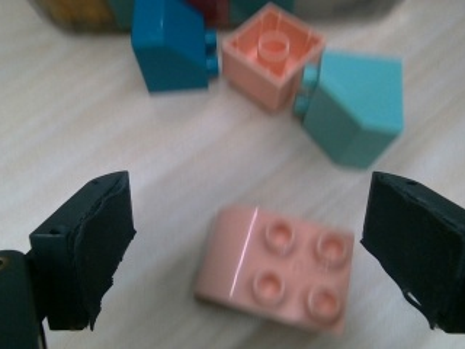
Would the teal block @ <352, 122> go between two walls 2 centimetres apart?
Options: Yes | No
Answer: No
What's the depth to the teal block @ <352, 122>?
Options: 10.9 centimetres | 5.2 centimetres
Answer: 10.9 centimetres
